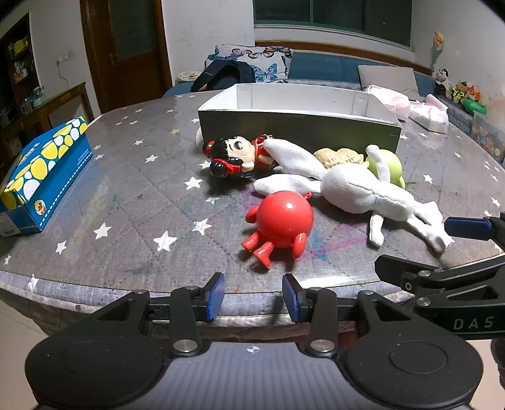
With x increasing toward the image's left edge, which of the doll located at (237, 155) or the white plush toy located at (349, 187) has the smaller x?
the white plush toy

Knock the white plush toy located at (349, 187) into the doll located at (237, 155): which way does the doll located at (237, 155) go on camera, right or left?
left

